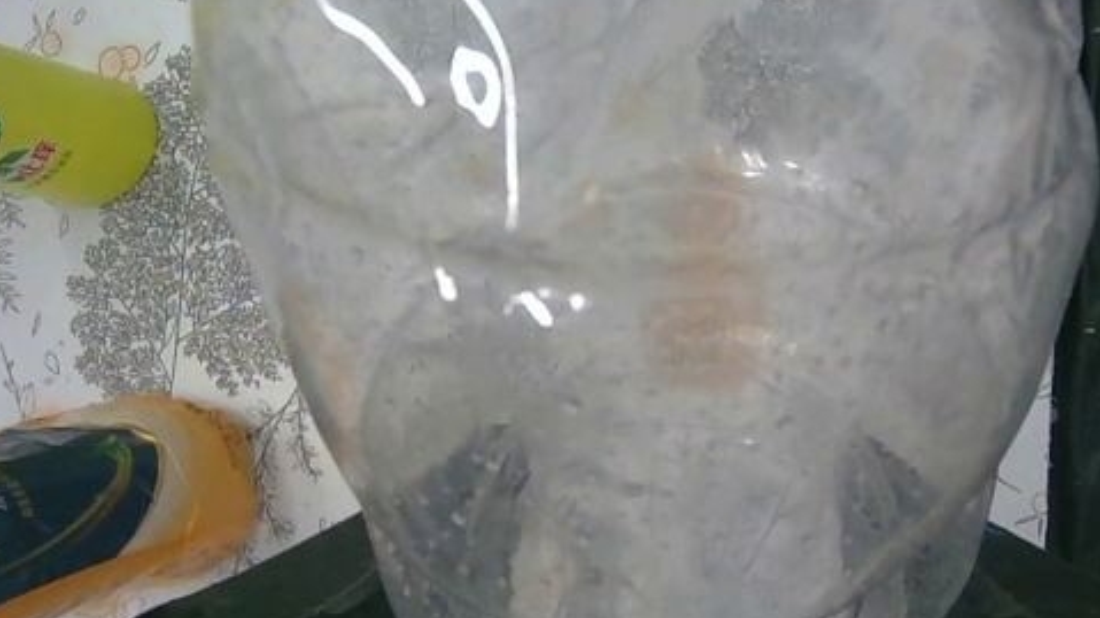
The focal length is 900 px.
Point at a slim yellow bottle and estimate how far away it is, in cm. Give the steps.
Location: (58, 132)
Opposite edges: (42, 197), (68, 68)
Size in pixels = sqrt((68 - 42)^2 + (197 - 68)^2) = 132 px
Real size: about 4.2 cm
Distance from the camera = focal length * real size / size in pixels = 900 * 4.2 / 132 = 28.6 cm
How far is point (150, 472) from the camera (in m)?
0.257
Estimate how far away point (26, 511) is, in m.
0.218
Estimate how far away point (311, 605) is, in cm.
7.9
